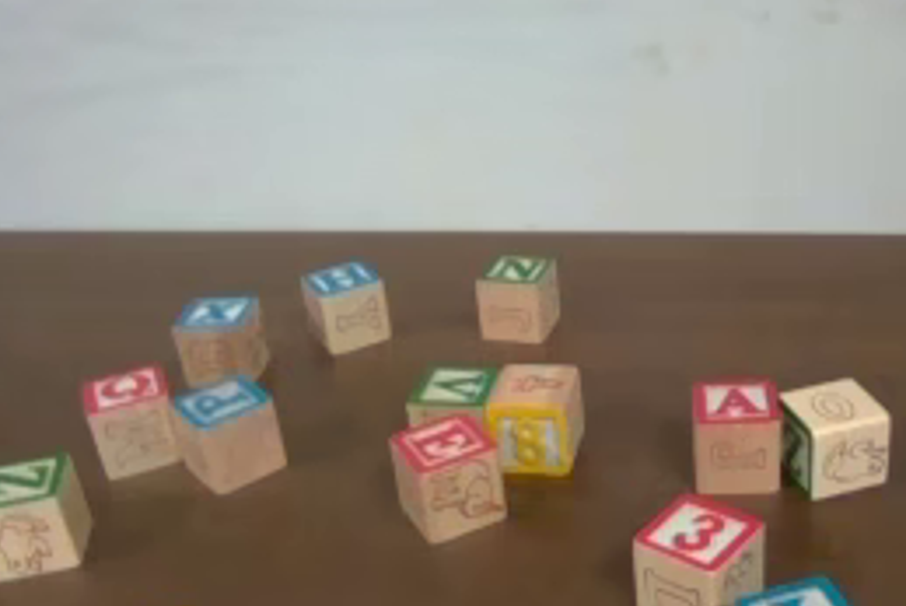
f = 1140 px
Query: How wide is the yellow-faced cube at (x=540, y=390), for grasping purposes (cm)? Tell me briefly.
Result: The yellow-faced cube at (x=540, y=390) measures 3.5 cm across.
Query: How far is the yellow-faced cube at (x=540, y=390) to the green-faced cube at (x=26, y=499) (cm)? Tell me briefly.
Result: From the yellow-faced cube at (x=540, y=390) to the green-faced cube at (x=26, y=499) it is 18.2 cm.
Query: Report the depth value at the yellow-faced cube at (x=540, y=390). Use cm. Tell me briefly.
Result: From the lens, the yellow-faced cube at (x=540, y=390) is about 42.8 cm away.
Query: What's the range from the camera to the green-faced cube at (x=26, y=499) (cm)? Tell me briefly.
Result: Measured from the camera, the green-faced cube at (x=26, y=499) is 38.6 cm away.
